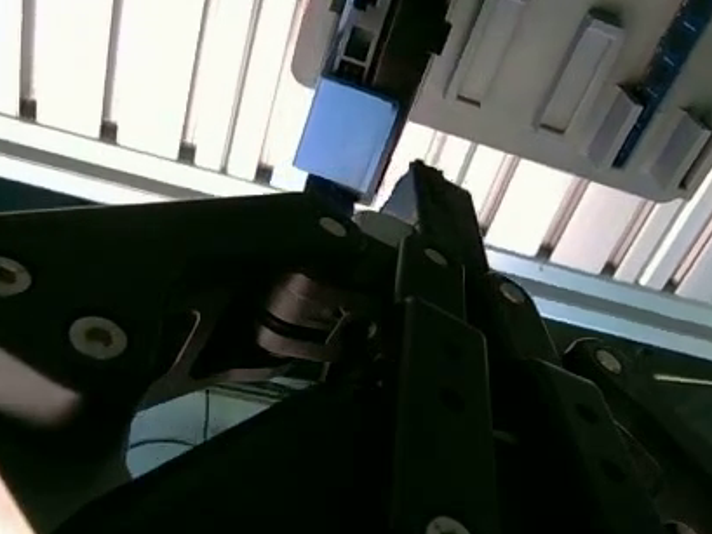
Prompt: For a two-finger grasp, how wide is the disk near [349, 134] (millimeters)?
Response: 21 mm

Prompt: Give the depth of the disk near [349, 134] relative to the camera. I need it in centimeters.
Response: 17.7 cm

